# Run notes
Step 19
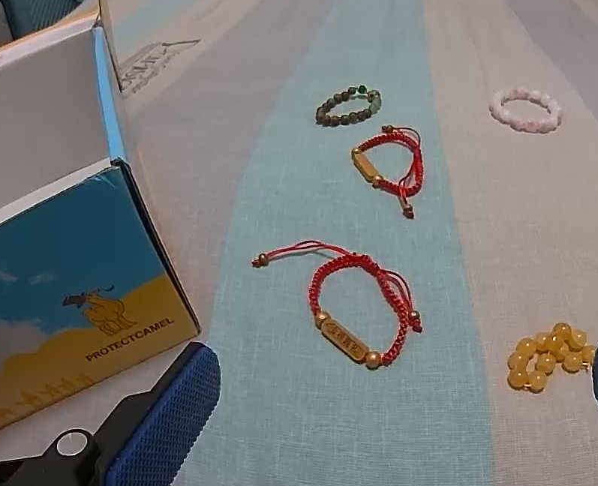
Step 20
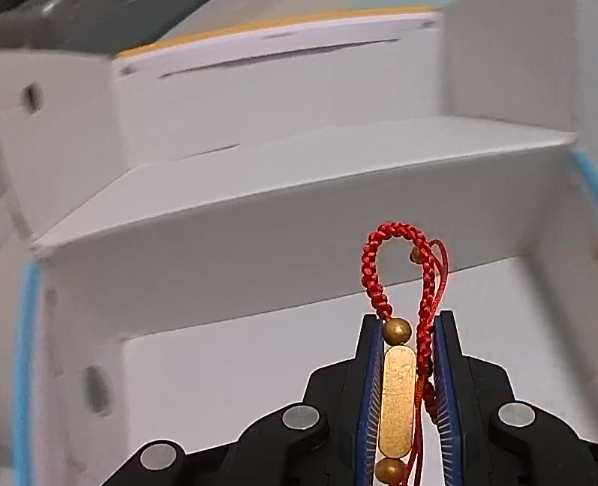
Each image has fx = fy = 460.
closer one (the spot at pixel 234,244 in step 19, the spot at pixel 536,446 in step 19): the spot at pixel 536,446 in step 19
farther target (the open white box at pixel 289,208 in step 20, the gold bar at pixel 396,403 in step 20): the open white box
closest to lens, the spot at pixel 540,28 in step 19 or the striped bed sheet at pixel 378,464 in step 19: the striped bed sheet at pixel 378,464 in step 19
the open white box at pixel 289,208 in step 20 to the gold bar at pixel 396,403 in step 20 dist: 16.5 centimetres
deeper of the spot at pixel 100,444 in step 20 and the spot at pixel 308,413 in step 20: the spot at pixel 100,444 in step 20
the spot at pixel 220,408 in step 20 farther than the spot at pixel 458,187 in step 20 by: 4.3 centimetres
